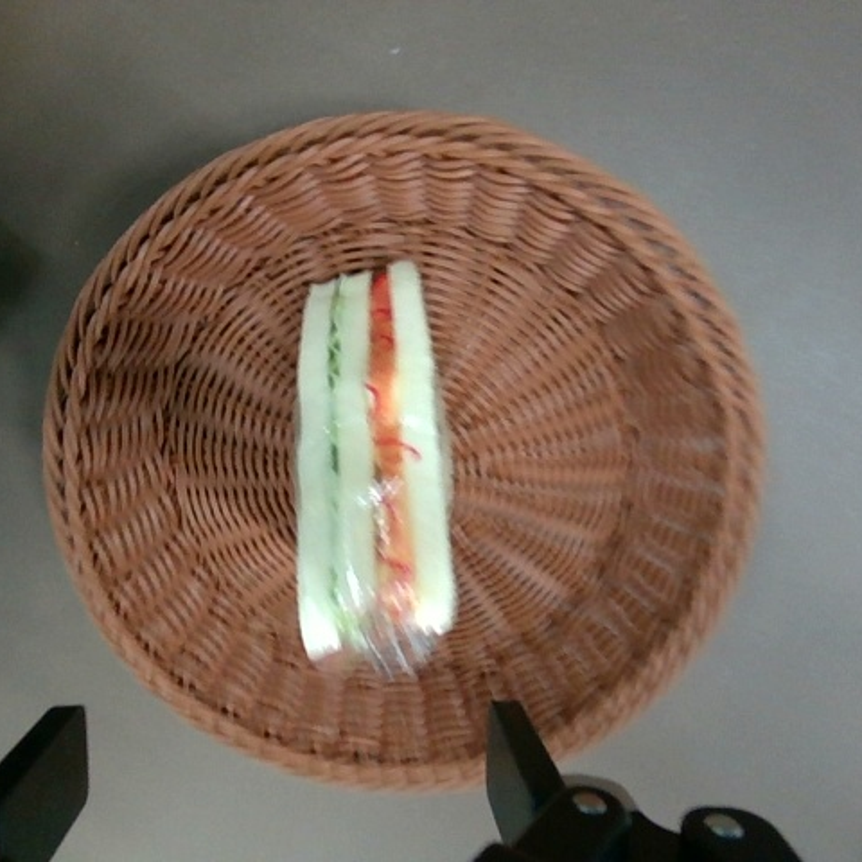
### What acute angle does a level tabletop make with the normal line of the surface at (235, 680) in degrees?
Approximately 29°.

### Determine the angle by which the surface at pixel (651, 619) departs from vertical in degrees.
Approximately 30°.

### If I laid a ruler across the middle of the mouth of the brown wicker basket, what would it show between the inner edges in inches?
Approximately 10.8 in.

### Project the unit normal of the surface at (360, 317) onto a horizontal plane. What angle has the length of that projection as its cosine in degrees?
Approximately 39°.

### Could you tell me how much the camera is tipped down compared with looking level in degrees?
Approximately 74°.

